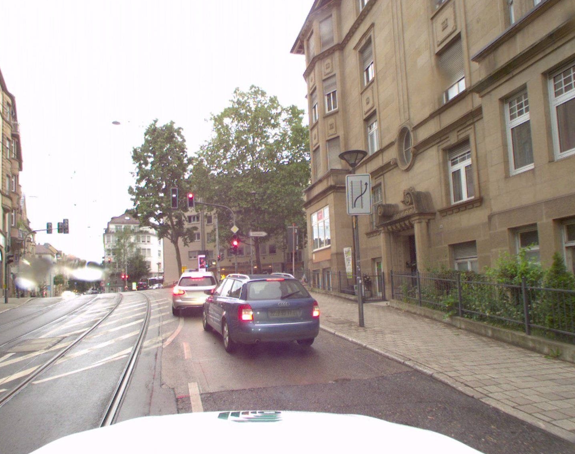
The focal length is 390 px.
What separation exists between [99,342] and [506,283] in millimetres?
8379

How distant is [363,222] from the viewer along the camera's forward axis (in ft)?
62.5

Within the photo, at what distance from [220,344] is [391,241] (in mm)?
11172

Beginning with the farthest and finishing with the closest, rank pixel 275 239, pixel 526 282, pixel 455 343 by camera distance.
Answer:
pixel 275 239
pixel 526 282
pixel 455 343

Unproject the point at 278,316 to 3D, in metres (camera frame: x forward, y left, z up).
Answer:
(6.65, 0.19, -1.54)

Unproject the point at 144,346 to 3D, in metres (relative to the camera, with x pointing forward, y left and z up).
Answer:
(7.27, 2.88, -2.35)

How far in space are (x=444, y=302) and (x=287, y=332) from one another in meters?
4.83

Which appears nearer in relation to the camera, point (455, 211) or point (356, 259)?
point (455, 211)

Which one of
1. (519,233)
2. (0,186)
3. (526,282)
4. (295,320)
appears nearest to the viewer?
(295,320)

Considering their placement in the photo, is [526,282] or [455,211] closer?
[526,282]

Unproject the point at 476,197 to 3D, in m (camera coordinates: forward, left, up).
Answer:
(12.29, -5.47, 0.81)

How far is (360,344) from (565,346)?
3107 millimetres

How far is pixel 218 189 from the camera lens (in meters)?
52.9

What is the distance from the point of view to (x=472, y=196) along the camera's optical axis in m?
12.9

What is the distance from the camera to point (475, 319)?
28.1 ft

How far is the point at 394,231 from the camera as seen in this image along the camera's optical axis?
641 inches

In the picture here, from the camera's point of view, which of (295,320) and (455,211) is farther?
(455,211)

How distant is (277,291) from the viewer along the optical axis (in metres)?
7.52

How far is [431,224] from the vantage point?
14153mm

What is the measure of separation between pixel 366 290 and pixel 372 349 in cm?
1091

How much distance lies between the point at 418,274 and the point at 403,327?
500cm

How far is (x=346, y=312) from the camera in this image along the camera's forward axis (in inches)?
473

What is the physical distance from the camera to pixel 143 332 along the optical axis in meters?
9.13
